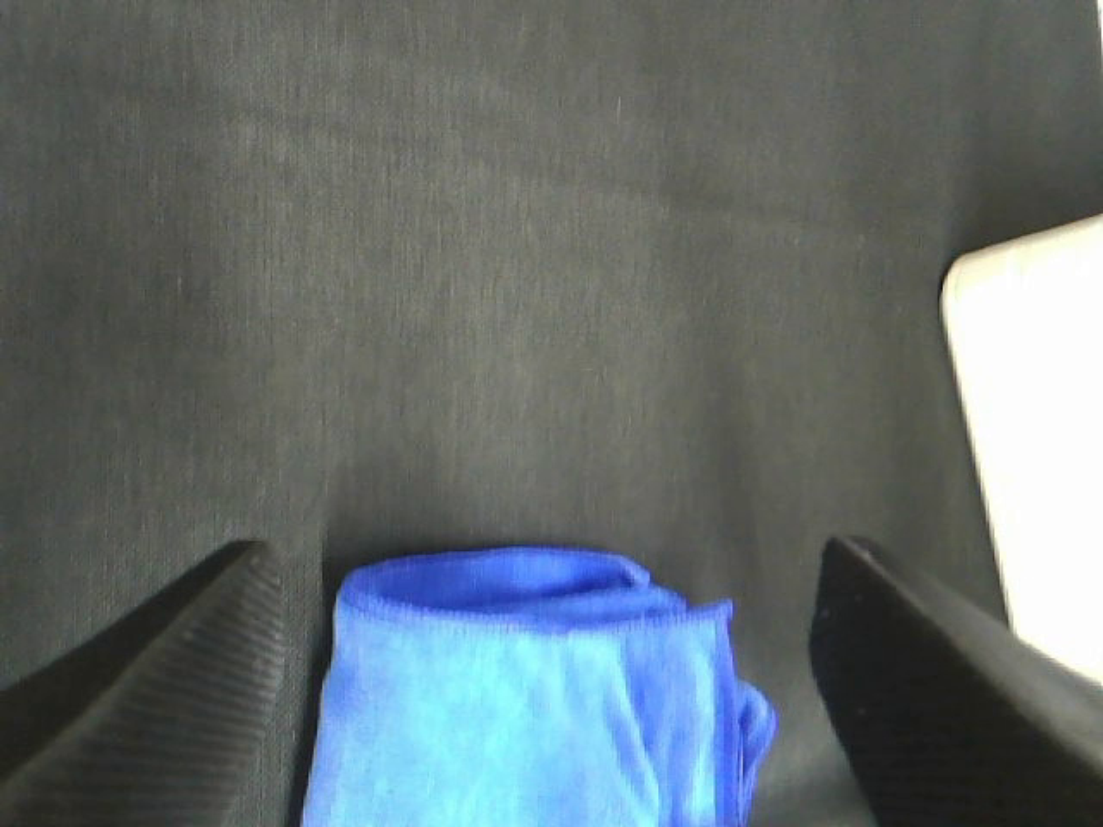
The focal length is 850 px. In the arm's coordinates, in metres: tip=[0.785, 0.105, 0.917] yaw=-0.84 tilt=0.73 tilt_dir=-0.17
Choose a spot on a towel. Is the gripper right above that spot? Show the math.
Towel: pixel (510, 688)
Going straight down, the gripper lands at: (197, 502)
Error right in the picture: about 0.085 m
Error up in the picture: about -0.059 m
Picture right, in the arm's axes = (cos(yaw), sin(yaw)) = (cos(-0.84), sin(-0.84)) = (0.667, -0.745)
Picture up, in the arm's axes = (-sin(yaw), cos(yaw)) = (0.745, 0.667)
Move = error right * picture right + error up * picture up = 0.085 * (0.667, -0.745) + (-0.059) * (0.745, 0.667) = (0.013, -0.103) m
New position = tip + move = (0.785, 0.105) + (0.013, -0.103) = (0.798, 0.002) m
Length of the move = sqrt(0.013^2 + (-0.103)^2) = 0.104 m
Lined up (within 0.02 m)? 0.104 >= 0.02, so no
